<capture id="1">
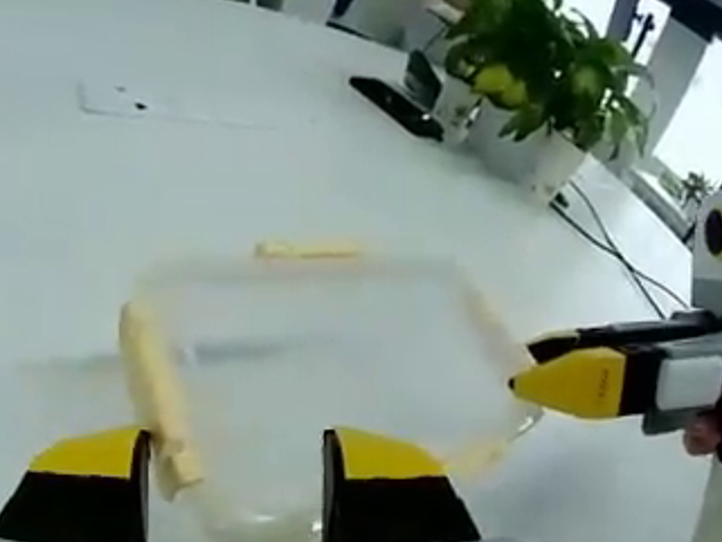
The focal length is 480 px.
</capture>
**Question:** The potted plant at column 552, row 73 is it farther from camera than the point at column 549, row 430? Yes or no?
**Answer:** Yes.

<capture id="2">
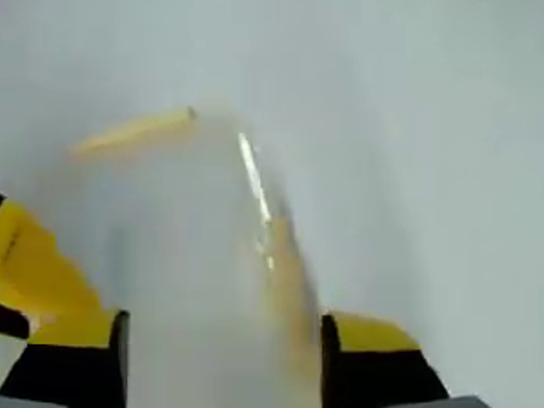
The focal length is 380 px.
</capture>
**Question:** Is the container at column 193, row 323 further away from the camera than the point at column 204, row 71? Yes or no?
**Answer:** No.

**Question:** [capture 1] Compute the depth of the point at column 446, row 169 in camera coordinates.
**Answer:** 61.7 cm.

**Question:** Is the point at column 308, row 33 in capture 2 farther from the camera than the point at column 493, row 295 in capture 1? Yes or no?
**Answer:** No.

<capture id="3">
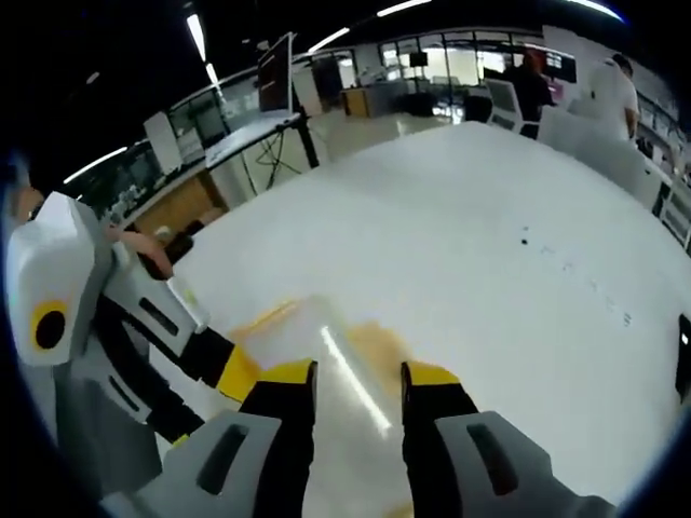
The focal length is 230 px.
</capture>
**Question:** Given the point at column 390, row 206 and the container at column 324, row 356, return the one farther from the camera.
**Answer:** The point at column 390, row 206.

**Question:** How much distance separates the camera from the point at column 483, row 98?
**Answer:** 255.9 cm.

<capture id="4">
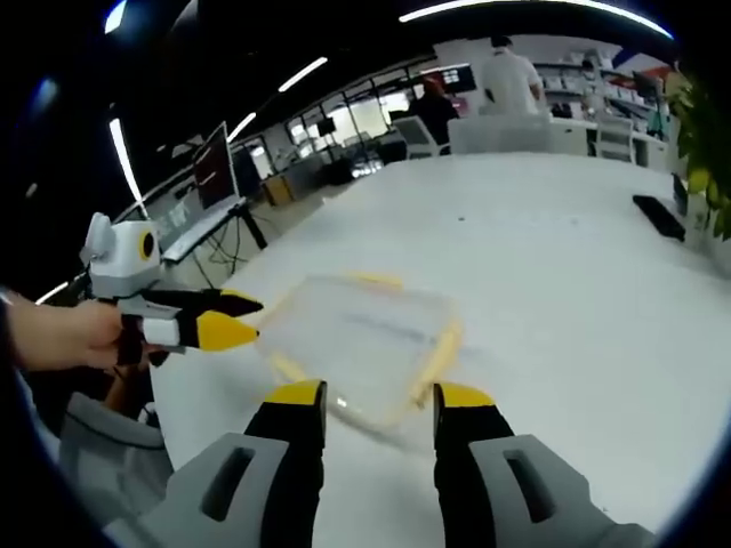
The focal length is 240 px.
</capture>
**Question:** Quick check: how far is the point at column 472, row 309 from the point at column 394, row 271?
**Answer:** 13.4 cm.

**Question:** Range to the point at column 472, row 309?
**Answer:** 24.4 cm.

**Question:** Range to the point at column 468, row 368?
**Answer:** 19.3 cm.

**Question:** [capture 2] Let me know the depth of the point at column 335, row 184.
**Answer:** 21.9 cm.

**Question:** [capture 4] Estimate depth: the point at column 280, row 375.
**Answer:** 25.0 cm.

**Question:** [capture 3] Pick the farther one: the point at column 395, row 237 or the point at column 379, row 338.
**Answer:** The point at column 395, row 237.

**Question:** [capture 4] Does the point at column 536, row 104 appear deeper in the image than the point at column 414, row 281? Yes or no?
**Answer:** Yes.

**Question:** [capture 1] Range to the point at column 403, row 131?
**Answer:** 65.7 cm.

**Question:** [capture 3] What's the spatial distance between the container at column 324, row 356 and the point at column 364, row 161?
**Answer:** 47.2 cm.

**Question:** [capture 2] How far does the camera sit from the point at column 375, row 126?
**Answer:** 22.6 cm.

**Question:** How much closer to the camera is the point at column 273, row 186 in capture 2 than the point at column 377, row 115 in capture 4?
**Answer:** 416.4 cm.

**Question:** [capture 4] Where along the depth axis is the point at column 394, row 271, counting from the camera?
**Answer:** 34.6 cm.

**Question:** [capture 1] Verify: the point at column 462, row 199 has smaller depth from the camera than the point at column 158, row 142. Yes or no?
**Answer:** No.

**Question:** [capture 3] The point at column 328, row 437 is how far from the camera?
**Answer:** 15.5 cm.

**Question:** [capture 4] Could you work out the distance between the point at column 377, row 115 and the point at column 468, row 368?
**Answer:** 549.9 cm.

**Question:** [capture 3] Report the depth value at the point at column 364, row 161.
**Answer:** 53.1 cm.

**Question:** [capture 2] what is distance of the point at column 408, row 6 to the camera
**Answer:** 25.1 cm.

